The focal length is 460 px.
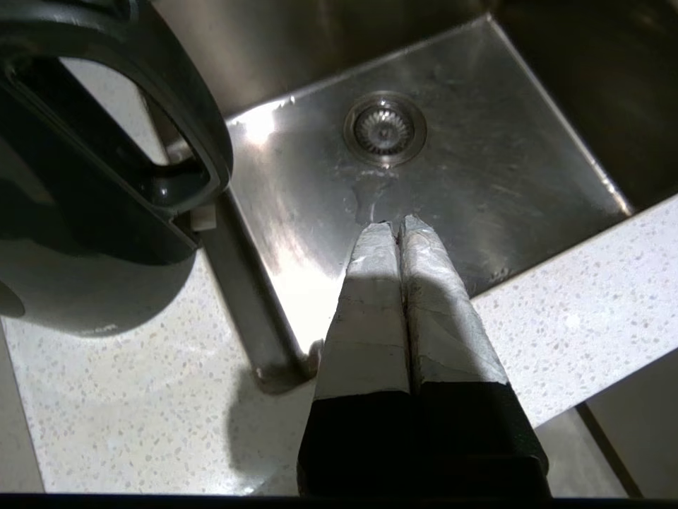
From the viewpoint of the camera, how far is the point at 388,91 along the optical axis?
2.156 feet

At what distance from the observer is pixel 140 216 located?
0.274m

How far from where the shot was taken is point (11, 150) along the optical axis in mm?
187

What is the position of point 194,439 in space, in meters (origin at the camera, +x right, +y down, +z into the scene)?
(-0.099, 0.128, 0.317)

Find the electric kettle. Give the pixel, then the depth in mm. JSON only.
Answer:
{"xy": [42, 213], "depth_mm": 218}

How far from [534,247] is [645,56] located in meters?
0.243

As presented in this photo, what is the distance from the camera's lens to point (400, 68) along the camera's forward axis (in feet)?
2.186

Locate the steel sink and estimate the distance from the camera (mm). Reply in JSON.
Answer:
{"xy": [538, 177], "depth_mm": 615}

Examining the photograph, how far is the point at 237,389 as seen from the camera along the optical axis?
1.076 ft

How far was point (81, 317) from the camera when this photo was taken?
30.0cm

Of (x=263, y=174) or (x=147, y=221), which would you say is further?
(x=263, y=174)

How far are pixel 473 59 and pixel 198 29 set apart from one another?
15.14 inches

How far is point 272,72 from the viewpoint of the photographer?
2.006ft

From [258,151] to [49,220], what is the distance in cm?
43.0

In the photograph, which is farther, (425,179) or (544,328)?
(425,179)

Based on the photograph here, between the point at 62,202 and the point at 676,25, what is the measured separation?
0.537 metres

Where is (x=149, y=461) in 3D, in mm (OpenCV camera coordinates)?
(-129, 141, 313)

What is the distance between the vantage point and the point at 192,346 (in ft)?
1.115

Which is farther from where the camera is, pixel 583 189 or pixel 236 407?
pixel 583 189
